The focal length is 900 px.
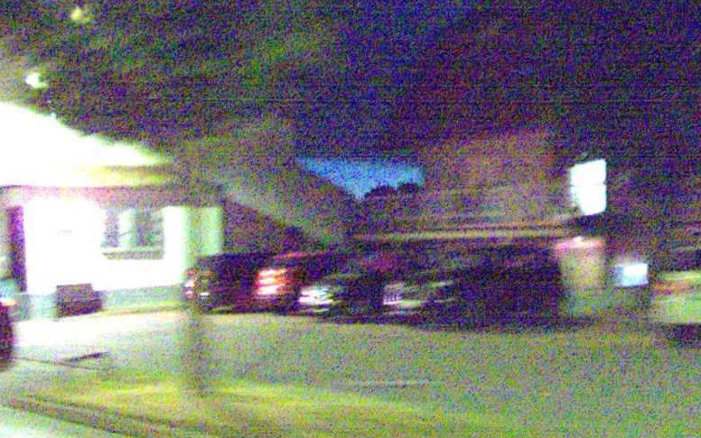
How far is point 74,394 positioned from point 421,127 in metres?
20.8

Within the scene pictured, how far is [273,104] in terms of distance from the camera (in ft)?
33.4

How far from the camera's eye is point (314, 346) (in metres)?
14.8

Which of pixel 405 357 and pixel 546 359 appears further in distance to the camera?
pixel 405 357

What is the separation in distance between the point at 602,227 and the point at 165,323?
11.7 metres

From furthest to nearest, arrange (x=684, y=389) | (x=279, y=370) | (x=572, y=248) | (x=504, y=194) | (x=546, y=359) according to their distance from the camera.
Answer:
(x=504, y=194), (x=572, y=248), (x=279, y=370), (x=546, y=359), (x=684, y=389)

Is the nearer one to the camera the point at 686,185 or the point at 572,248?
the point at 686,185

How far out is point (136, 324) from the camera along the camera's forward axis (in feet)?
71.0

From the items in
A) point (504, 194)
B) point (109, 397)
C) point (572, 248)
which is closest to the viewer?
point (109, 397)

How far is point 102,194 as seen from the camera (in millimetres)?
27040

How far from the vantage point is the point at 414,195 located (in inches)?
1127

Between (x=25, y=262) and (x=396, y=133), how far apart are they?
39.2ft

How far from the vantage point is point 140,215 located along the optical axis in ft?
91.1

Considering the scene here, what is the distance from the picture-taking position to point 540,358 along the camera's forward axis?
1133cm

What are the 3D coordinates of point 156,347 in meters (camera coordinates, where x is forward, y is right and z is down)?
(16.43, -3.27, 2.18)

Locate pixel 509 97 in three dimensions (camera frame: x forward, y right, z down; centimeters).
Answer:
(2757, 491, -367)

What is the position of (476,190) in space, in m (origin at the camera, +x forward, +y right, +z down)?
(27.79, 3.94, -0.89)

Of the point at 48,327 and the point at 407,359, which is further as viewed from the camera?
the point at 48,327

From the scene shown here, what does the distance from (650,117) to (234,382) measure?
832 centimetres

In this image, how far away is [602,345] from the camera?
41.1 feet

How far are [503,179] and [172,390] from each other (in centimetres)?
1871

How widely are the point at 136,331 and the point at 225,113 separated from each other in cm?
1137

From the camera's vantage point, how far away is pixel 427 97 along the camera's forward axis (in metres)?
31.2
